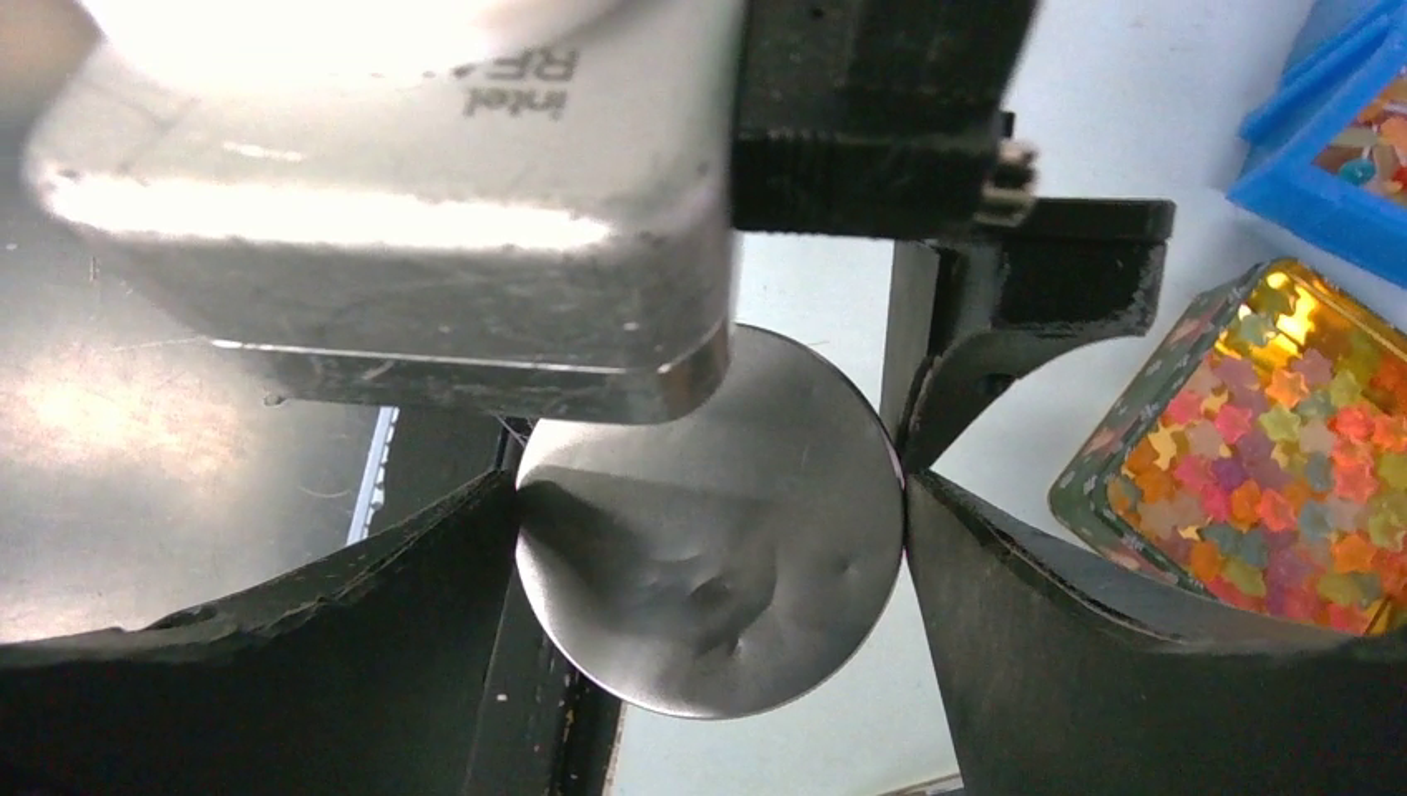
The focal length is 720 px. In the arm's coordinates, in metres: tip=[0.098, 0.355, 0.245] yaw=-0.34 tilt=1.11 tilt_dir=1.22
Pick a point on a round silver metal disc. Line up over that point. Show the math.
Round silver metal disc: at (710, 543)
Where the gripper would land: (706, 484)
Error right in the image ≈ 0.001 m
Error up in the image ≈ -0.011 m
Image right, in the arm's axes = (cos(yaw), sin(yaw)) = (cos(-0.34), sin(-0.34)) = (0.943, -0.333)
Image up, in the arm's axes = (-sin(yaw), cos(yaw)) = (0.333, 0.943)
Move = error right · image right + error up · image up = 0.001 · (0.943, -0.333) + (-0.011) · (0.333, 0.943) = (-0.003, -0.011) m
New position = tip + move = (0.098, 0.355) + (-0.003, -0.011) = (0.095, 0.344) m
Distance to move = √((-0.003)² + (-0.011)²) = 0.011 m
Lined up before the move (within 0.02 m)? 0.011 < 0.02, so yes
